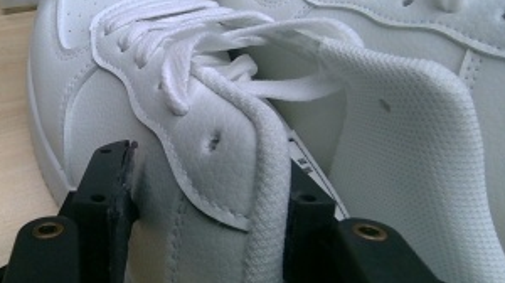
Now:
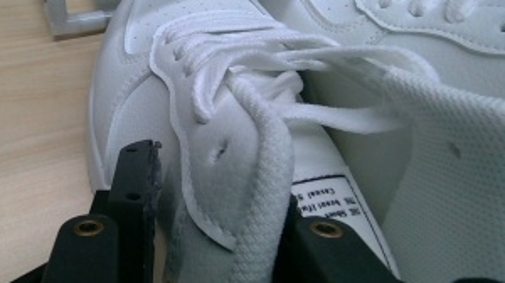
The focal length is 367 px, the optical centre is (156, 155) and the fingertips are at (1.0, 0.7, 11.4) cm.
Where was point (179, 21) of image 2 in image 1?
[112, 9]
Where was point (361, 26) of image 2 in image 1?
[290, 1]
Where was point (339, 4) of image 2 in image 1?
out of view
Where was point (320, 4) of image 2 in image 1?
out of view
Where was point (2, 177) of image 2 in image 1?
out of view
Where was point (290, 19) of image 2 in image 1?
out of view
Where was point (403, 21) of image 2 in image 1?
out of view
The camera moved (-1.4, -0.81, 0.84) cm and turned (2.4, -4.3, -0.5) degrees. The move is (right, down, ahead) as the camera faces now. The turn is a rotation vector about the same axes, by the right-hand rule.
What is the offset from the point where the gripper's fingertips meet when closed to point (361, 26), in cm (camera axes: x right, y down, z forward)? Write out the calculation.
Match in image 1: (290, 1)
Lens distortion: small
With the camera's turn undone = (290, 1) rotated by (-2.4, 4.3, 0.5) degrees = (321, 16)
Parallax in x = 321 − 361 = -40 px
Pixels from centre = 321 − 156 = 165 px
Depth = (focal length × move right − pixels from centre × move ahead) / parallax = (367 × (-1.4) − 165 × 0.84) / (-40) = (-513.8 − 138.6) / (-40) = -652.4 / (-40) = 16.3 cm
Right of the camera = (x − centre x) × depth / focal length = (361 − 156) × 16.3 / 367 = 9.1 cm
Down from the camera = (y − centre y) × depth / focal length = (26 − 155) × 16.3 / 367 = -5.7 cm
Offset = (right, down, depth) − fingertips = (9.1, -5.7, 16.3) − (1.0, 0.7, 11.4) = (8.1, -6.4, 4.9) cm
Would closing now pinch that exact spot? no
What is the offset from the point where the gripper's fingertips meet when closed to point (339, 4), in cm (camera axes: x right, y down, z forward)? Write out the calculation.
Match in image 1: out of view, so can't triangulate
Estimated depth ≈ 17.8 cm
Right of the camera = (x − centre x) × depth / focal length = (339 − 156) × 17.8 / 367 = 8.9 cm
Down from the camera = (y − centre y) × depth / focal length = (4 − 155) × 17.8 / 367 = -7.3 cm
Offset = (right, down, depth) − fingertips = (8.9, -7.3, 17.8) − (1.0, 0.7, 11.4) = (7.9, -8.0, 6.4) cm
Would closing now pinch that exact spot? no
